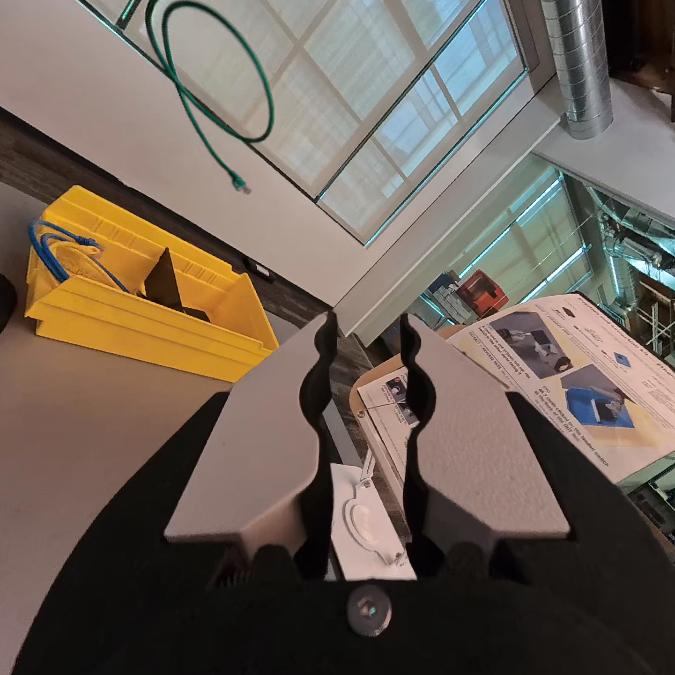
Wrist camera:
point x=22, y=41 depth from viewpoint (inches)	84
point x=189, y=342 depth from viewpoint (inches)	21
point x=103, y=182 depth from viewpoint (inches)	101
